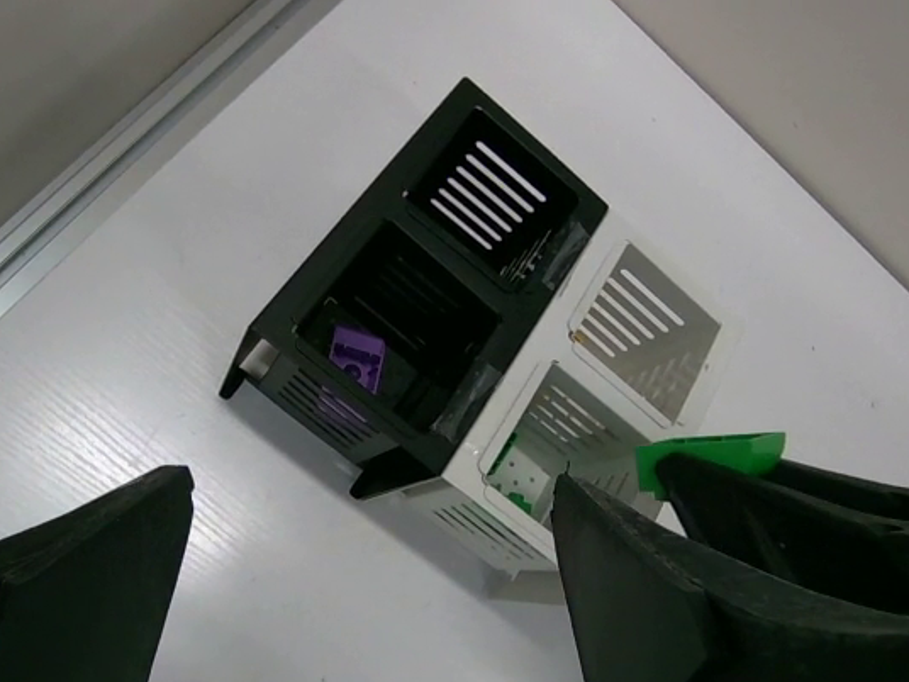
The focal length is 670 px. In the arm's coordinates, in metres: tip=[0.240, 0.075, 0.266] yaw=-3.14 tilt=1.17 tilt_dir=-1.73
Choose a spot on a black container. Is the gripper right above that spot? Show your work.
Black container: at (297, 392)
Going straight down, the gripper lands at: (226, 547)
Offset right in the image ≈ 0.022 m
Offset up in the image ≈ 0.076 m
Image right, in the arm's axes = (cos(yaw), sin(yaw)) = (cos(-3.14), sin(-3.14)) = (-1.000, -0.002)
Image up, in the arm's axes = (-sin(yaw), cos(yaw)) = (0.002, -1.000)
Move = offset right * image right + offset up * image up = 0.022 * (-1.000, -0.002) + 0.076 * (0.002, -1.000) = (-0.022, -0.076) m
New position = tip + move = (0.240, 0.075) + (-0.022, -0.076) = (0.218, -0.001) m
Distance to move = sqrt((-0.022)^2 + (-0.076)^2) = 0.079 m
Lined up (within 0.02 m)? 0.079 >= 0.02, so no
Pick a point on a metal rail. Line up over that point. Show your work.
Metal rail: at (39, 219)
Going straight down, the gripper lands at: (226, 547)
Offset right in the image ≈ -0.124 m
Offset up in the image ≈ 0.190 m
Image right, in the arm's axes = (cos(yaw), sin(yaw)) = (cos(-3.14), sin(-3.14)) = (-1.000, -0.002)
Image up, in the arm's axes = (-sin(yaw), cos(yaw)) = (0.002, -1.000)
Move = offset right * image right + offset up * image up = -0.124 * (-1.000, -0.002) + 0.190 * (0.002, -1.000) = (0.124, -0.190) m
New position = tip + move = (0.240, 0.075) + (0.124, -0.190) = (0.364, -0.115) m
Distance to move = sqrt(0.124^2 + (-0.190)^2) = 0.227 m
Lined up before moving (within 0.02 m)? 0.227 >= 0.02, so no
